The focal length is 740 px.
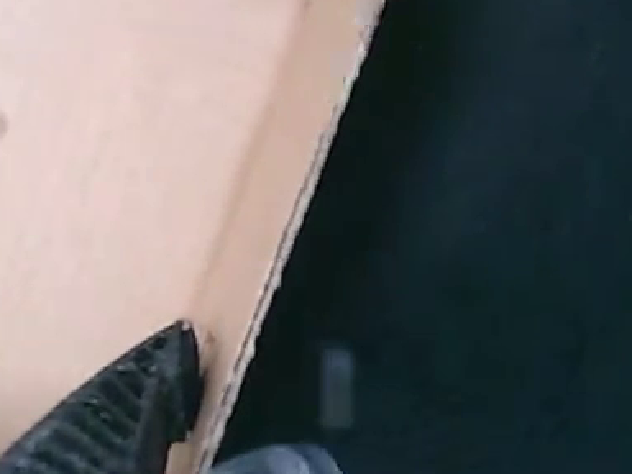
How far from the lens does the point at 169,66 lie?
0.154 m

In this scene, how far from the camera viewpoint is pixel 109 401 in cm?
11.1

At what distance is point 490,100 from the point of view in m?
0.169

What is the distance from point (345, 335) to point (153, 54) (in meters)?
0.073

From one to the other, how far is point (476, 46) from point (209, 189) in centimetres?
6.7

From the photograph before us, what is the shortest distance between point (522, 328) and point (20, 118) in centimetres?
11.8

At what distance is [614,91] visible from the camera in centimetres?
17.4

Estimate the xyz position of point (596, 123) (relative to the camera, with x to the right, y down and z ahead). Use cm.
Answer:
(6.3, -2.5, 17.3)

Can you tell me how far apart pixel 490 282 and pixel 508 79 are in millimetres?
45

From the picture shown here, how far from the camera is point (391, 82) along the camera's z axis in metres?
0.165

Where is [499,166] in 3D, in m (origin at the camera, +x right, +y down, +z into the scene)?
(0.041, -0.016, 0.170)

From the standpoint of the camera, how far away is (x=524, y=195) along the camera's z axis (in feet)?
0.561

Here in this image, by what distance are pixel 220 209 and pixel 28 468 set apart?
0.243 feet

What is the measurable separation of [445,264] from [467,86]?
40 millimetres

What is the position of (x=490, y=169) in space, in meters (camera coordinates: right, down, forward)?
(0.039, -0.015, 0.169)

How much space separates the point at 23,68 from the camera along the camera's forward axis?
0.489 ft

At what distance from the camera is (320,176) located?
0.533 ft

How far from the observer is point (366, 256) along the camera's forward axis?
0.542 feet
